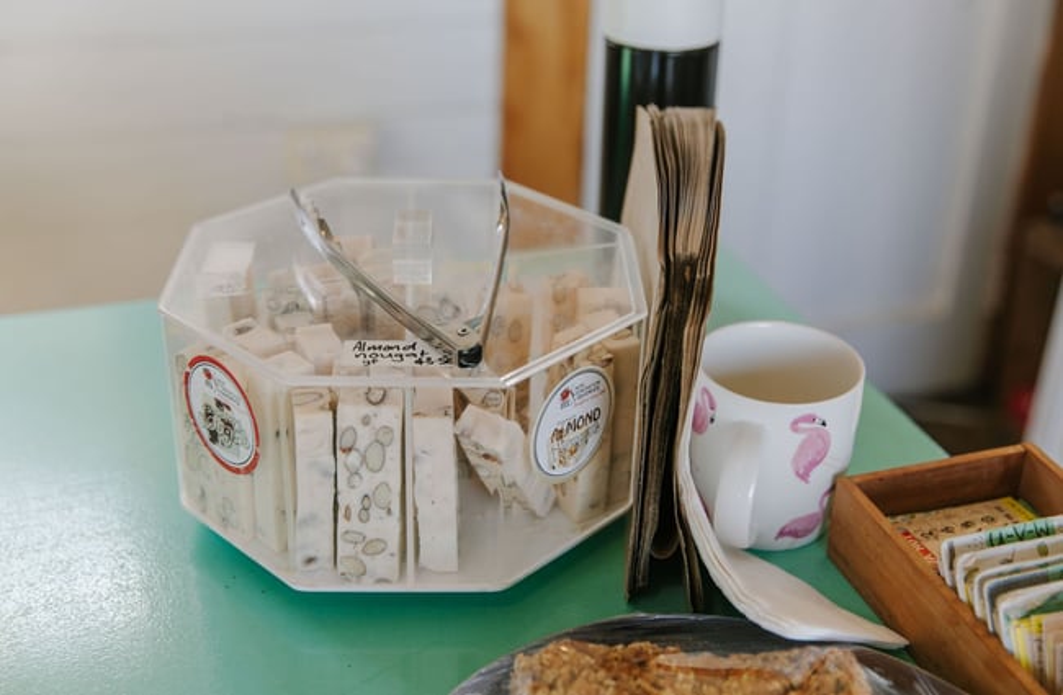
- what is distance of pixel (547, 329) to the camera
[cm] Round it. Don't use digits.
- Eighty-eight centimetres
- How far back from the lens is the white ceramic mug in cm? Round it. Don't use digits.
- Eighty-seven centimetres
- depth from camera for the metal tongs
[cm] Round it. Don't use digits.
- Eighty-seven centimetres
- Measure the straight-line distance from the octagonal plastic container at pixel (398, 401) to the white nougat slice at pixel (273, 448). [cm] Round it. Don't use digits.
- Six centimetres
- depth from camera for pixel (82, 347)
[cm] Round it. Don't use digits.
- One hundred six centimetres
